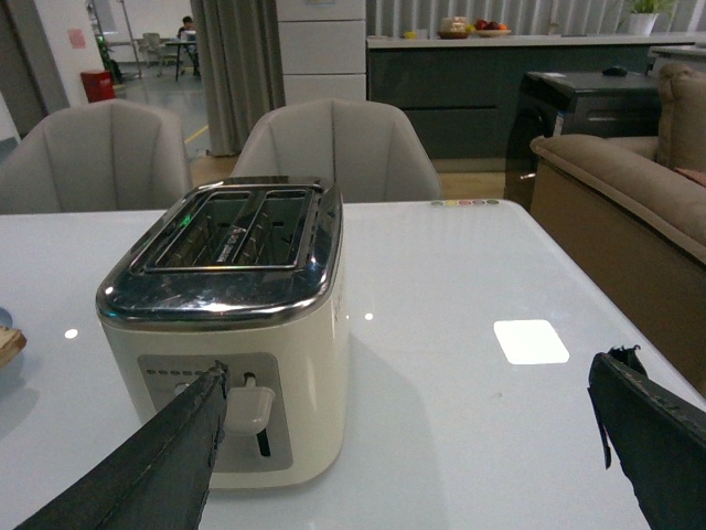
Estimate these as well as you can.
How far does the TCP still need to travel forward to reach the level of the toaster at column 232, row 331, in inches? The toaster at column 232, row 331: 4.7 inches.
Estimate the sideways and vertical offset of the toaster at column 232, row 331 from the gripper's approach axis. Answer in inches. Go 3.0 inches to the left and 3.3 inches down.
